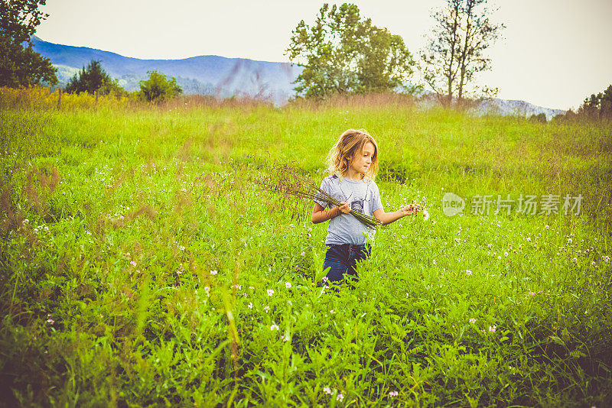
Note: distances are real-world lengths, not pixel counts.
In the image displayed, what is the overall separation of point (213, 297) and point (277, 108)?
1036cm

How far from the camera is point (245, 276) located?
2564mm

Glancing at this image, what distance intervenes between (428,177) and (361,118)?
12.4 ft

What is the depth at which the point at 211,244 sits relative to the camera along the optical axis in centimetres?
329

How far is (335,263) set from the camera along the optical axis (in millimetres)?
2934

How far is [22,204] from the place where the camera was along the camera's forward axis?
12.3 feet

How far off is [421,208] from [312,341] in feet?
4.79

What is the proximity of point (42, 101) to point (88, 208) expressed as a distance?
9058 mm

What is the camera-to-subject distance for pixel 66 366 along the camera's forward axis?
1.60m

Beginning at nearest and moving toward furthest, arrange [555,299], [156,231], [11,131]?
[555,299] → [156,231] → [11,131]

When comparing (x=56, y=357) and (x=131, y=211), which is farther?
(x=131, y=211)

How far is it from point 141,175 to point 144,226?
7.10 ft

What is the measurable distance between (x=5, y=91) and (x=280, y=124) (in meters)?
9.39

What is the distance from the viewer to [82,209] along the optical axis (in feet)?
12.2

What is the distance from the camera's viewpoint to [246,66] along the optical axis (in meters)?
6.86

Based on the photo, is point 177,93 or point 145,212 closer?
point 145,212

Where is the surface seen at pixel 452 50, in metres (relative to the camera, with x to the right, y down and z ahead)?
(9.11, -9.53, 19.20)

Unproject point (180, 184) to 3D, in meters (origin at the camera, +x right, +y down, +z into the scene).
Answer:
(-2.06, -0.32, 5.06)

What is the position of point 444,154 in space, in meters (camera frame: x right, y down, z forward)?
(3.30, -1.18, 7.39)

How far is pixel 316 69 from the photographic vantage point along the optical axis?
2311cm

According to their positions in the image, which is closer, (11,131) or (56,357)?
(56,357)

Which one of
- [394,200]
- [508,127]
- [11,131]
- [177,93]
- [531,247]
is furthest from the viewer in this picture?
[177,93]

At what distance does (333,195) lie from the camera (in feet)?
10.3
